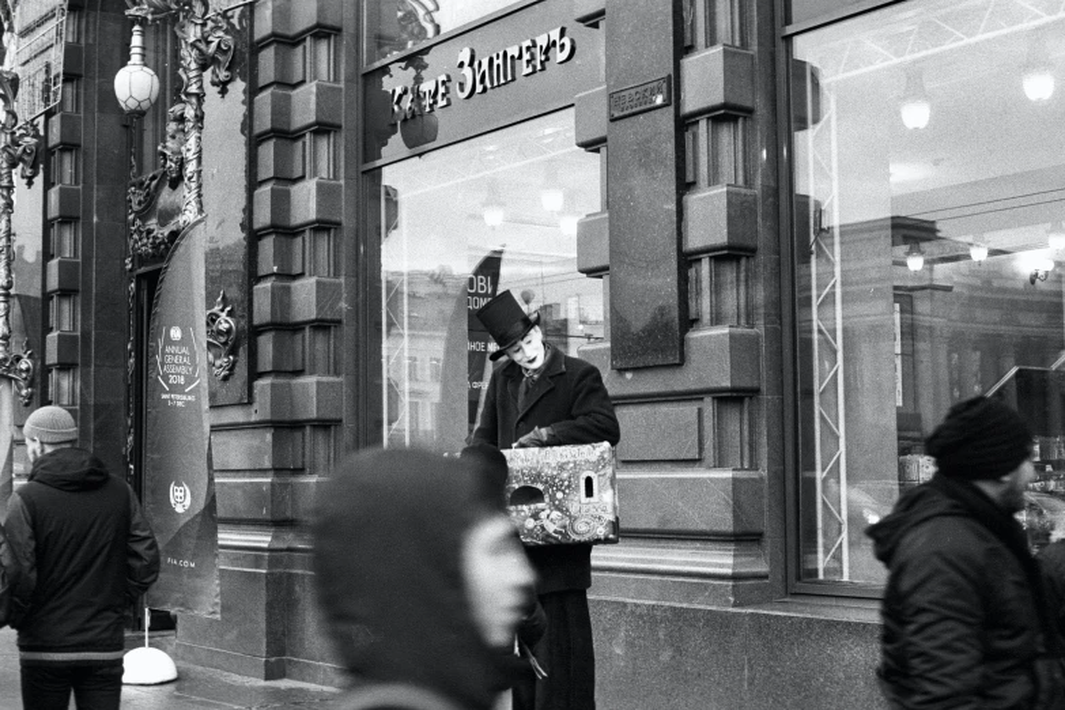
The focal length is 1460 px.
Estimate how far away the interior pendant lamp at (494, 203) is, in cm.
974.2
